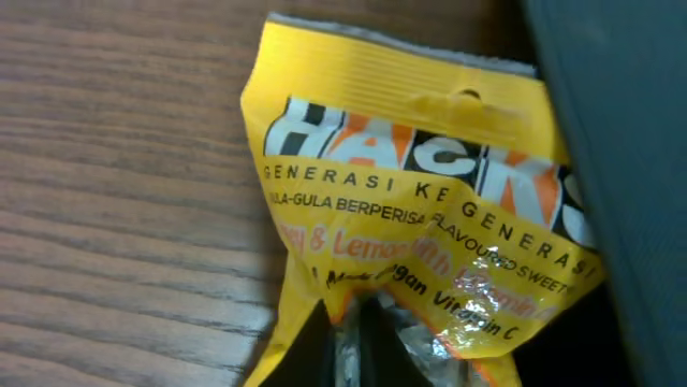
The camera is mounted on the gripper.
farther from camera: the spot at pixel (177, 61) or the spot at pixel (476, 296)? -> spot at pixel (177, 61)
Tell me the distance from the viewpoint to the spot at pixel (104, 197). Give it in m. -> 0.124
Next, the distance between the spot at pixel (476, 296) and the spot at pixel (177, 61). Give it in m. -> 0.120
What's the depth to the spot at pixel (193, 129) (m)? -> 0.122
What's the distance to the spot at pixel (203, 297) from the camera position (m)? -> 0.126
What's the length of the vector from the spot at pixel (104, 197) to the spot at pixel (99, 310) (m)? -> 0.042
